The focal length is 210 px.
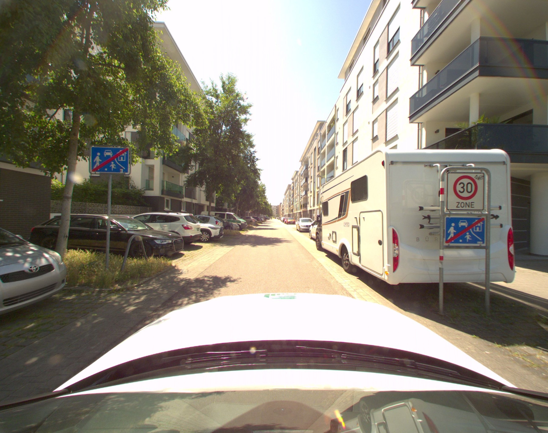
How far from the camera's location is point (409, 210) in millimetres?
3720

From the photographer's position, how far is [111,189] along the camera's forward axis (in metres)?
16.4

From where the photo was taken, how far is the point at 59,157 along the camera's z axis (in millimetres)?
5679

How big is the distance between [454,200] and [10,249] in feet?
22.9

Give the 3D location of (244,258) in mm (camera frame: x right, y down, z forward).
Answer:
(-1202, 1543, 7361)

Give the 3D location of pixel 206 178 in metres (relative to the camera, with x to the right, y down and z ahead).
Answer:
(-6.52, -3.35, 18.78)

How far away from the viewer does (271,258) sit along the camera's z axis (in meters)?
7.49

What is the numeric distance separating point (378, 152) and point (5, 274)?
610cm

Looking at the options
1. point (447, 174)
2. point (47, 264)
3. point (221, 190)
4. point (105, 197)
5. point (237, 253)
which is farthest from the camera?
point (221, 190)

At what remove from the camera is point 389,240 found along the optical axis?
3615 millimetres

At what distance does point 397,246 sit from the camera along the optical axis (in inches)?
140

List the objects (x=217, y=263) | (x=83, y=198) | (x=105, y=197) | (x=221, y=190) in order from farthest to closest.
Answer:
1. (x=221, y=190)
2. (x=105, y=197)
3. (x=83, y=198)
4. (x=217, y=263)

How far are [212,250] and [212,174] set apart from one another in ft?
30.4

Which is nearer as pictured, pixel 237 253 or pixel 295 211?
pixel 237 253

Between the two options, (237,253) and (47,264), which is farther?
(237,253)

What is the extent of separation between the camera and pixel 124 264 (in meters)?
5.30

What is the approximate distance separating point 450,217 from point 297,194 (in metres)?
62.4

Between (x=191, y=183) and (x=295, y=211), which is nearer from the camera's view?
(x=191, y=183)

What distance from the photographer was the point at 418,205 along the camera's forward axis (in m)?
3.66

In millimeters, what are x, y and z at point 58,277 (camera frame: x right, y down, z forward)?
(-3666, 1028, 3427)

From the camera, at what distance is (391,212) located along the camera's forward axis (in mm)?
3691

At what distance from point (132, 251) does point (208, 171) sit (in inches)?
438

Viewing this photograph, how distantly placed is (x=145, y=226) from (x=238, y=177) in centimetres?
835
